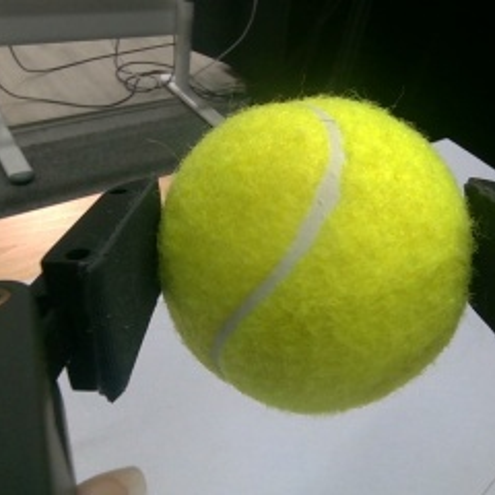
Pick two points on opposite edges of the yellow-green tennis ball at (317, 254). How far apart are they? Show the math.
Actual size ≈ 5.9 cm
Edge pixels: (161, 254), (471, 254)
Size in the image = 471 - 161 = 310 px
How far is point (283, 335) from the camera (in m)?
0.073
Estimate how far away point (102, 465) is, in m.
0.249
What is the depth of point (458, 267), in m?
0.082
